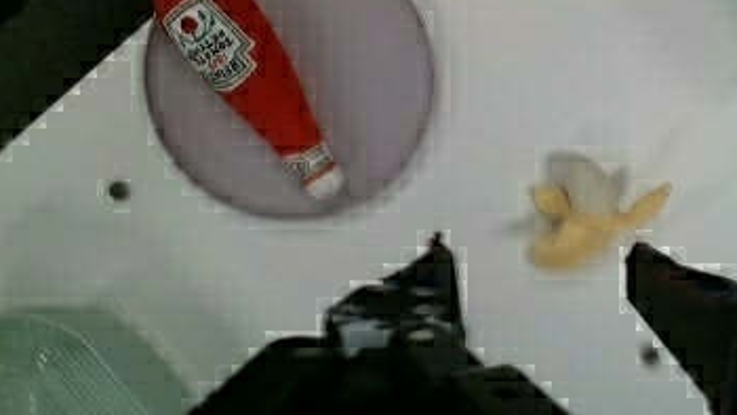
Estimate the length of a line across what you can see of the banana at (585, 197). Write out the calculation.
Physical span ≈ 6.7 cm
Endpoints: (567, 169), (612, 238)
Span in the image = √((612 - 567)² + (238 - 169)²) = 82 px
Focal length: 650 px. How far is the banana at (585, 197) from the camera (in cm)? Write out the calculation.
Distance from the camera = focal length × physical span / span in the image = 650 × 6.7 / 82 = 53.1 cm
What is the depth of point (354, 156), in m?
0.523
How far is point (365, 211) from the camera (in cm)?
53.0
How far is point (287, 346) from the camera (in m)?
0.104
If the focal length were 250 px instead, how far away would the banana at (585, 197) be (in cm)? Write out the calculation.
Distance from the camera = focal length × physical span / span in the image = 250 × 6.7 / 82 = 20.4 cm
